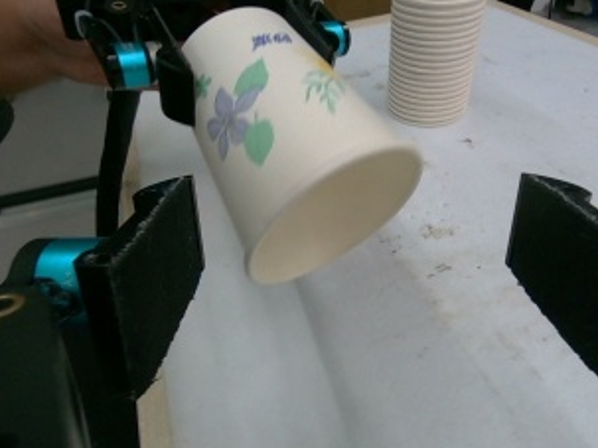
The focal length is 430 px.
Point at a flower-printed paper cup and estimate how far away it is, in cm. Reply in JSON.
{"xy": [314, 168], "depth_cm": 11.2}
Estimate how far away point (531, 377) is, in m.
0.20
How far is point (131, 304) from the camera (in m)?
0.07
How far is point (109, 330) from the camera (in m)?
0.07
